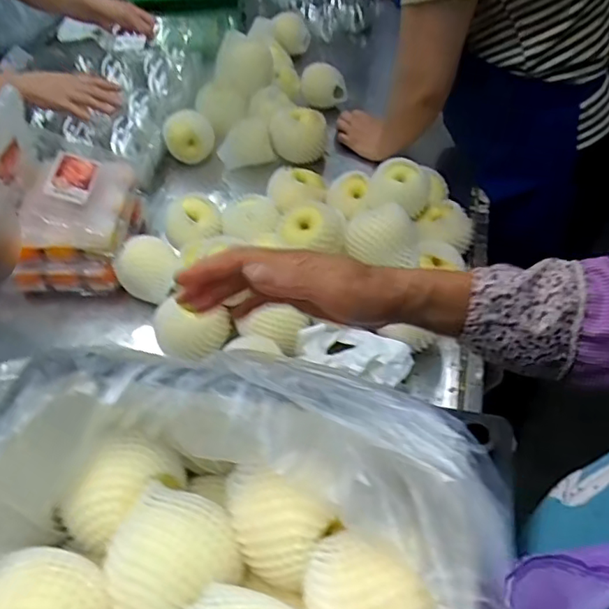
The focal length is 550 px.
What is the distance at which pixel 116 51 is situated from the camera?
3.709 feet

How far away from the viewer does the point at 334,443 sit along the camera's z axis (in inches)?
13.01

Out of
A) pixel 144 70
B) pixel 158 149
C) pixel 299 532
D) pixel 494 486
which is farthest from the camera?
pixel 144 70

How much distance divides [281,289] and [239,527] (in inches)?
6.44

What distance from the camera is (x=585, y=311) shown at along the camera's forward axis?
0.400 m

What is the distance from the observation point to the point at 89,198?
79.7 centimetres

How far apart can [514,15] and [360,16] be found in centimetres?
90.4

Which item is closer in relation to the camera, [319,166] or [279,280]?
[279,280]

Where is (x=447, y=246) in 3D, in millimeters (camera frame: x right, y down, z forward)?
(203, -82, 776)

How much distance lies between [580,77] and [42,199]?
0.772 m

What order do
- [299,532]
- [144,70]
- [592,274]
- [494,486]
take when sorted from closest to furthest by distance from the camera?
[494,486] < [299,532] < [592,274] < [144,70]

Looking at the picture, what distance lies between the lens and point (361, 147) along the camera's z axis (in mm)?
1054

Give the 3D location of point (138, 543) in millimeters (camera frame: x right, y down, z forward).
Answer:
(-106, 153, 350)

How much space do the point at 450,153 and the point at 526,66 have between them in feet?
1.065

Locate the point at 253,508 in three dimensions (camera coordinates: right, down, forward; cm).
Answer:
(-3.5, 13.8, 36.8)

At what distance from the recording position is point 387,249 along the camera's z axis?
69.4cm

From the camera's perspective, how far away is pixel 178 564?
342 mm

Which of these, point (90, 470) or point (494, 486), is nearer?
point (494, 486)

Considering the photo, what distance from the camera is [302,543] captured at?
13.58 inches

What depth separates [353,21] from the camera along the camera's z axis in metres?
1.517

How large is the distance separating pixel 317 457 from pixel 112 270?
0.574m

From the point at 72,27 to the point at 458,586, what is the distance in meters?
1.632
